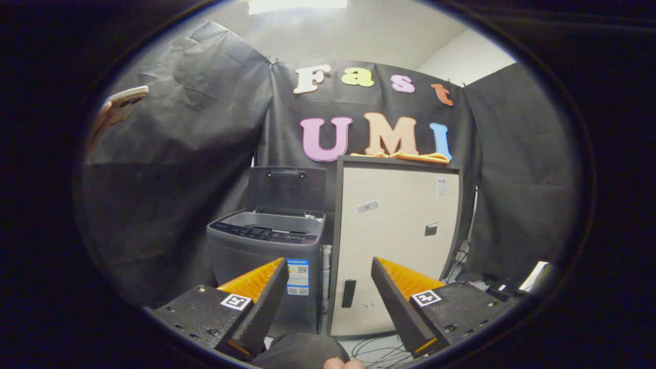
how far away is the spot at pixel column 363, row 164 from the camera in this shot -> about 38.1cm
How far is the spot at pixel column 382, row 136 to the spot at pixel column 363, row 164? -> about 58.1cm
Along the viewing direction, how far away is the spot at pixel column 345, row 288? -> about 39.6cm
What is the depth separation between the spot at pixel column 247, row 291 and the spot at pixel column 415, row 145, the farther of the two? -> about 77.8cm
